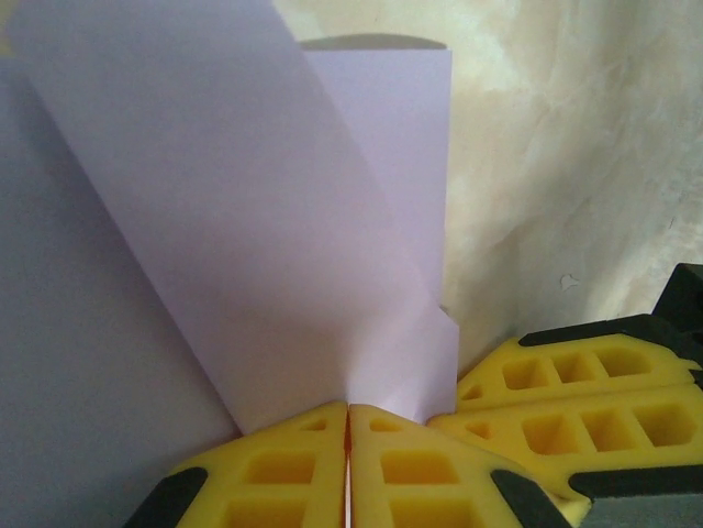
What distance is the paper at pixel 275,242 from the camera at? 7.0 cm
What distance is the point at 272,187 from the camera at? 6.7 cm
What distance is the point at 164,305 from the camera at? 6.2 cm
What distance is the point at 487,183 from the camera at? 10.4 cm
